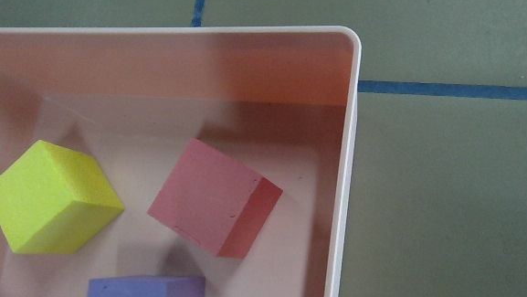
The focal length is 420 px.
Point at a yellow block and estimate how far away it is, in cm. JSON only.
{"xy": [57, 196], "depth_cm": 31.2}
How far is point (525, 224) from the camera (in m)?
0.297
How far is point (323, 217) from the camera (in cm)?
32.7
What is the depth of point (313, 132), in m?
0.341
